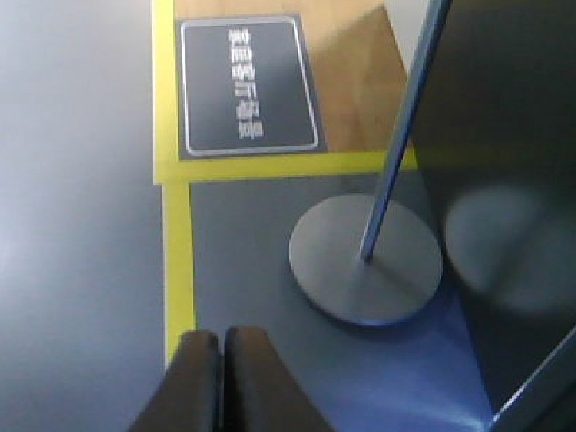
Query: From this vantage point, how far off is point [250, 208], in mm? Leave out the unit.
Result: 1381
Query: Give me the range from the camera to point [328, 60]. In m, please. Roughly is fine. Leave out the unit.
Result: 1.59
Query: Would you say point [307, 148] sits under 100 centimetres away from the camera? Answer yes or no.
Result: No.
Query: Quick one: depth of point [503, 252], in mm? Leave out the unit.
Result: 1080
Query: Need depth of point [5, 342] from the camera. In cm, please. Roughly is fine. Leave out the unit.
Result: 117
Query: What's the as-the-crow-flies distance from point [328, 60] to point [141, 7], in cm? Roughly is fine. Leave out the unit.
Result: 47
